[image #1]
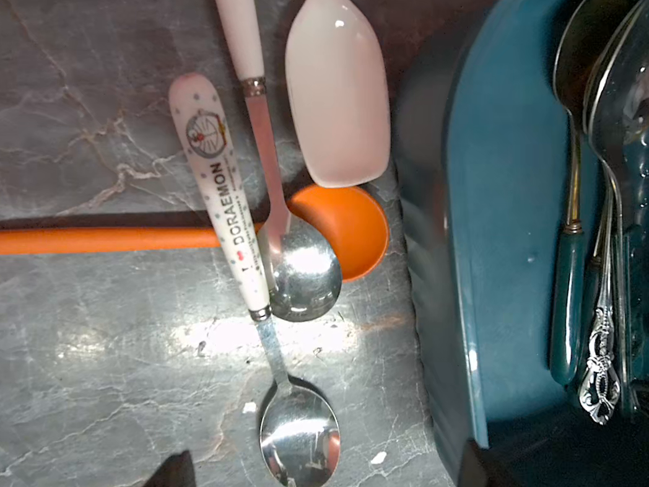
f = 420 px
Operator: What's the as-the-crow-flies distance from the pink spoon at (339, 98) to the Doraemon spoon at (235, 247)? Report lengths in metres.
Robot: 0.063 metres
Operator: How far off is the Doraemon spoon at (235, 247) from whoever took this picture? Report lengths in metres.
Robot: 0.148 metres
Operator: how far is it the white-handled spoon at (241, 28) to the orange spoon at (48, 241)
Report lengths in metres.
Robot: 0.094 metres
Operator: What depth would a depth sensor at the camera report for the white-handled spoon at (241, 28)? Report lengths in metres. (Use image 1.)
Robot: 0.137 metres
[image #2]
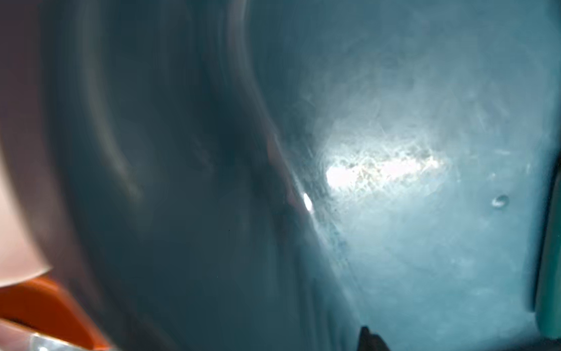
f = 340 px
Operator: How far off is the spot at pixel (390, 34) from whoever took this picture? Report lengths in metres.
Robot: 0.086 metres
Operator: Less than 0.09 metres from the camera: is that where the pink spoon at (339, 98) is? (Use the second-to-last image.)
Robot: no
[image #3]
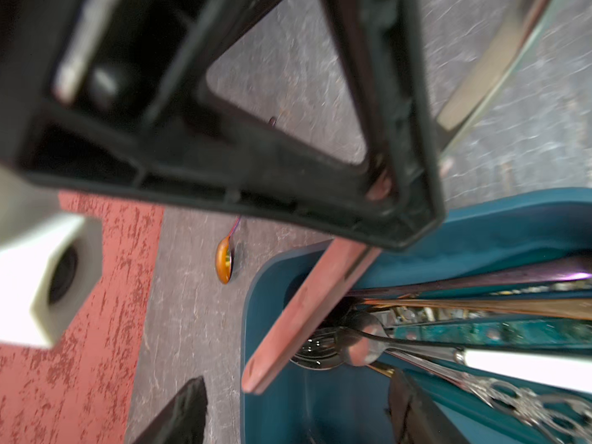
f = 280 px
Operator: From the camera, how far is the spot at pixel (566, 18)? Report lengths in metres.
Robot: 0.181 metres
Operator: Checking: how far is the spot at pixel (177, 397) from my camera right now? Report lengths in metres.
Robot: 0.081 metres
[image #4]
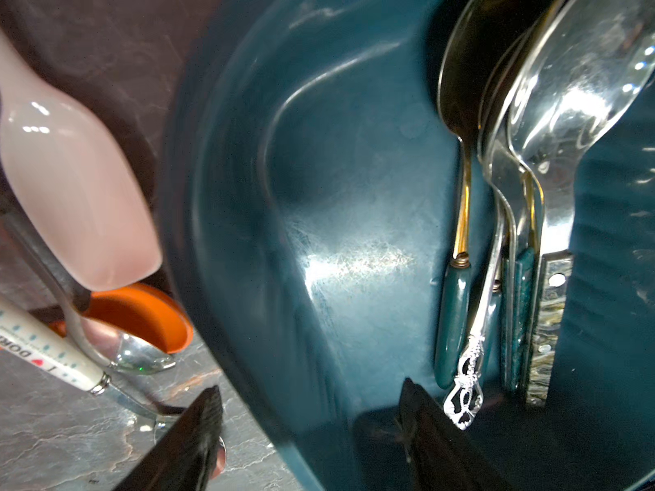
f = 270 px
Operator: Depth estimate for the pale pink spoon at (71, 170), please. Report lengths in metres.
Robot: 0.084 metres
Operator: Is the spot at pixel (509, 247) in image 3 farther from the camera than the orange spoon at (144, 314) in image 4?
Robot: yes
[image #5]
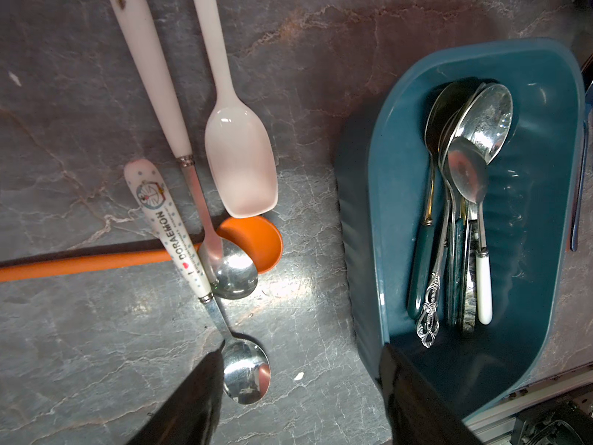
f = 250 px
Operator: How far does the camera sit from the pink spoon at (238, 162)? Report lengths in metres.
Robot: 0.148 metres
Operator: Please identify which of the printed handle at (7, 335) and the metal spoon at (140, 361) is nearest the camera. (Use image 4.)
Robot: the printed handle
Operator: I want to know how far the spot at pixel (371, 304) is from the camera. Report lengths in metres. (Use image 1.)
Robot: 0.195 metres
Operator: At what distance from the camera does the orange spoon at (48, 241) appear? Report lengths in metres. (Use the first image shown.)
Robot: 0.145 metres
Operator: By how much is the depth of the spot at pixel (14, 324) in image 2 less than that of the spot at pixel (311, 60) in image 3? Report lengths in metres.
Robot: 0.227 metres
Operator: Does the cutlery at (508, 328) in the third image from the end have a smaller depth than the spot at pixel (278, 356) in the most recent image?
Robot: yes
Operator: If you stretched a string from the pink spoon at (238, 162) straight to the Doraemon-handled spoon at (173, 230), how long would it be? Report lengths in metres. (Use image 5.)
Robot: 0.051 metres
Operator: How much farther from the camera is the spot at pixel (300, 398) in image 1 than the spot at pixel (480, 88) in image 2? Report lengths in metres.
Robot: 0.096 metres
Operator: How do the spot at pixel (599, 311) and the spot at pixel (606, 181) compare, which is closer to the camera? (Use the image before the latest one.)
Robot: the spot at pixel (606, 181)
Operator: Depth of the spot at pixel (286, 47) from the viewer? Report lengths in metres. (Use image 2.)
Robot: 0.087 metres
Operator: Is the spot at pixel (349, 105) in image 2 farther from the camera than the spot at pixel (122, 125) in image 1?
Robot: no
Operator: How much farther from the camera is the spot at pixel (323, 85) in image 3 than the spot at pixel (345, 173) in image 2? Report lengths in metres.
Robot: 0.208 metres
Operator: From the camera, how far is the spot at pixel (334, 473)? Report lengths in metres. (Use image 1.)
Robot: 0.216 metres
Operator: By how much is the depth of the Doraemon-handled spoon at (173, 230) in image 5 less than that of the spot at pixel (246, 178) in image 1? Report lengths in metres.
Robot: 0.025 metres
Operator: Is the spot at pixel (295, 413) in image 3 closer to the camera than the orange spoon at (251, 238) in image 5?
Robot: no
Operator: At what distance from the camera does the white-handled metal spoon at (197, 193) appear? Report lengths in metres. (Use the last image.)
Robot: 0.148 metres
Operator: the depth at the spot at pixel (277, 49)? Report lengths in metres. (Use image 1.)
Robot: 0.152 metres
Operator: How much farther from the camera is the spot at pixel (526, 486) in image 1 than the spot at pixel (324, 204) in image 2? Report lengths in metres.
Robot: 0.110 metres
